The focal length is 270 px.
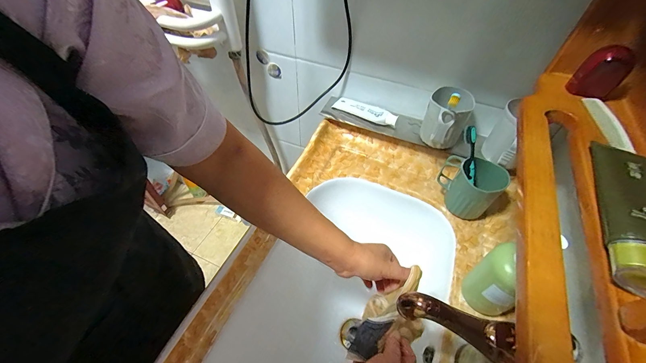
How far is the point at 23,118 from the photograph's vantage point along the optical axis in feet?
0.493

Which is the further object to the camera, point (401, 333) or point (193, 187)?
point (193, 187)

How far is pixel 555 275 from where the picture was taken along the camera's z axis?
0.211 metres

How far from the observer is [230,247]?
1409 millimetres

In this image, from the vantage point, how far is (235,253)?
482 millimetres

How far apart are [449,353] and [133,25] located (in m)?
0.556

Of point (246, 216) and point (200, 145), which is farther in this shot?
point (246, 216)

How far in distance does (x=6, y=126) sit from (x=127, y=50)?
0.319ft

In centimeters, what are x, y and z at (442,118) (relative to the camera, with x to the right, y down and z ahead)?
(22.8, -12.2, 52.4)

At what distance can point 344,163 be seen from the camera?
2.197 feet

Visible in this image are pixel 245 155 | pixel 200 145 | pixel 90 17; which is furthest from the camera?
pixel 245 155

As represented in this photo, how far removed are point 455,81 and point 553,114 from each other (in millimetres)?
238

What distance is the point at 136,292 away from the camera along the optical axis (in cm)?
38.8

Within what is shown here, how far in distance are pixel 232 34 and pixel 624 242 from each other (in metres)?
0.728

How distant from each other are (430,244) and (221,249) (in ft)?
3.637

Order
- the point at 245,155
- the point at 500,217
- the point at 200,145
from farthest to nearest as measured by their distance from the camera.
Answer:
1. the point at 500,217
2. the point at 245,155
3. the point at 200,145

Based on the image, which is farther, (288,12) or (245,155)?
(288,12)

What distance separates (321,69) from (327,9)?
14.4cm

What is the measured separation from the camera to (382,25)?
559 mm

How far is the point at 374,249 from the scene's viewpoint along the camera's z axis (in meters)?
0.410

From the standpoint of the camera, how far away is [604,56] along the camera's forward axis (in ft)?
1.114

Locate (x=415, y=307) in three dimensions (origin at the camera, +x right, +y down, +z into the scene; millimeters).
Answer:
(105, 143, 310)

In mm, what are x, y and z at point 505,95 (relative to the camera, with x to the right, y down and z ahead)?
(362, -171, 541)
